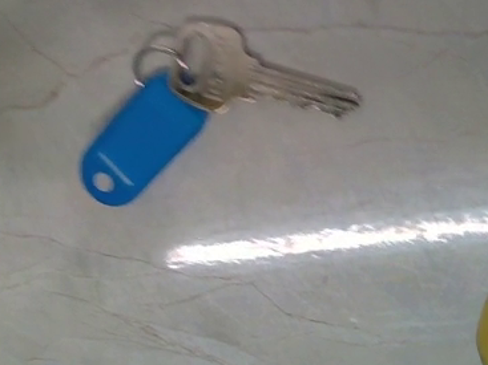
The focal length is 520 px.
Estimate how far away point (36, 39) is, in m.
0.169
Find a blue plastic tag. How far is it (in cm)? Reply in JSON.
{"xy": [141, 151], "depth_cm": 15.6}
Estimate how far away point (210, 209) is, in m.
0.163
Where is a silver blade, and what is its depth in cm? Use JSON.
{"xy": [301, 85], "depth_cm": 14.0}
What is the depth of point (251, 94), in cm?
14.5
